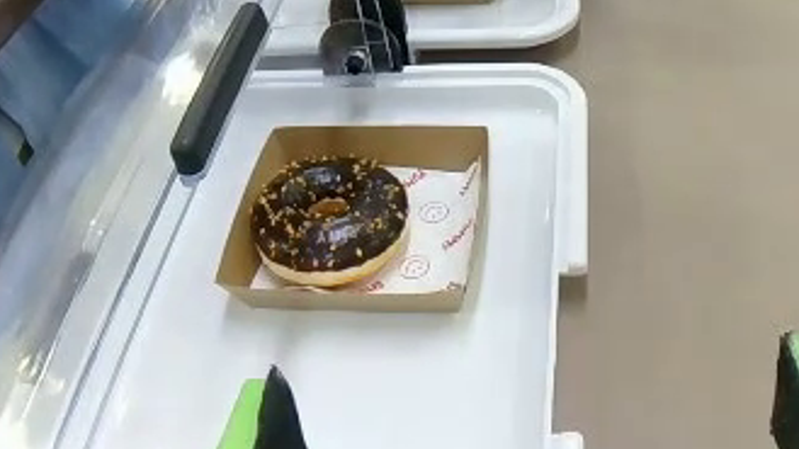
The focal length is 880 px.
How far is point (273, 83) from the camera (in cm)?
62.1
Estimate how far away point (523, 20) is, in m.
0.67
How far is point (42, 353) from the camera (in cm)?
31.1
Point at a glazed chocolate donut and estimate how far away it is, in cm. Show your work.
Position in the image: (326, 222)
Endpoints: (251, 223), (406, 223)
Apparent size = 406 - 251 = 155 px
True size ≈ 9.0 cm
Depth = focal length · true size / apparent size = 880 · 9.0 / 155 = 51.1 cm
